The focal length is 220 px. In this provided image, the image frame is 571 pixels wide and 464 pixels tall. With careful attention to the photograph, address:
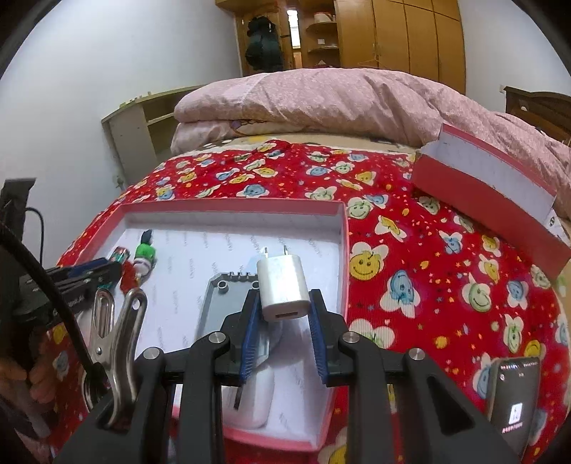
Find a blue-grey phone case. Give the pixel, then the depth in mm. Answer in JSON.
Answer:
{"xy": [221, 306], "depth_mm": 137}

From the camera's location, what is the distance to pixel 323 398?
10.5 centimetres

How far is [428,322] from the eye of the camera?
0.13 metres

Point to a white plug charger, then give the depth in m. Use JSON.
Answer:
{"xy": [282, 285], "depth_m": 0.108}

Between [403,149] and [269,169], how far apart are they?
14.17 inches

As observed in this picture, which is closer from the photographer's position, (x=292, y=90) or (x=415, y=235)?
(x=415, y=235)

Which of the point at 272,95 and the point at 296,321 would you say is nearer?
the point at 296,321

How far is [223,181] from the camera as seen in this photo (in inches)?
12.92

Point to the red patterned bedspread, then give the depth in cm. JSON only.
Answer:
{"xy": [428, 278], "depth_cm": 15.5}

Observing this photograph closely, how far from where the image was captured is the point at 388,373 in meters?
0.06

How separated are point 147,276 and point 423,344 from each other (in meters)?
0.24

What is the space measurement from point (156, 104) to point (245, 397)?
161.0cm

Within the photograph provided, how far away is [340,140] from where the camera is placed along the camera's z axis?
1.657ft

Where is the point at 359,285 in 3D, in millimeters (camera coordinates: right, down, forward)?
(56, 34, 159)

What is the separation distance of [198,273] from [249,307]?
0.328ft

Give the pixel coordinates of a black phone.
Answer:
(513, 396)

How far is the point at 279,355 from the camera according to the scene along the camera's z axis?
0.13 meters

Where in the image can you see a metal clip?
[118,339]

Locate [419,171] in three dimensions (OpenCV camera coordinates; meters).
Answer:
(0.174, -0.090, 0.237)

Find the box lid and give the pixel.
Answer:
(489, 182)

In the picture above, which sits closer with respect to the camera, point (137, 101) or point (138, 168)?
point (137, 101)

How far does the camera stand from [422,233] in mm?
190

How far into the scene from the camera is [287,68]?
89.15 inches
